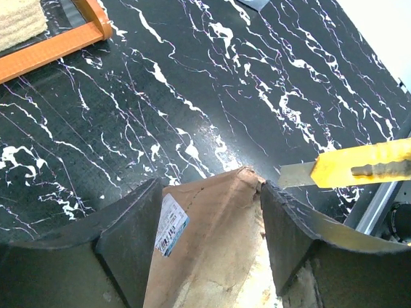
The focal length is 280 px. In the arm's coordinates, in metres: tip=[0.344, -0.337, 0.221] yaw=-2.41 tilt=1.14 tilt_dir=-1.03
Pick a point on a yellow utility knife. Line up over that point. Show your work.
Yellow utility knife: pixel (377, 162)
Where the gripper would land: (192, 190)
Gap right in the image ≈ 0.053 m
Gap up in the image ≈ 0.008 m
Image right, in the arm's axes = (cos(yaw), sin(yaw)) = (cos(-2.41), sin(-2.41)) = (-0.744, -0.668)
Image up, in the arm's axes = (-sin(yaw), cos(yaw)) = (0.668, -0.744)
Move = gap right × image right + gap up × image up = 0.053 × (-0.744, -0.668) + 0.008 × (0.668, -0.744) = (-0.034, -0.041) m
Target = tip + move = (0.344, -0.337) + (-0.034, -0.041) = (0.310, -0.378) m
Distance to move = √((-0.034)² + (-0.041)²) = 0.053 m
Lined up before the move (within 0.02 m)? 0.053 ≥ 0.02, so no
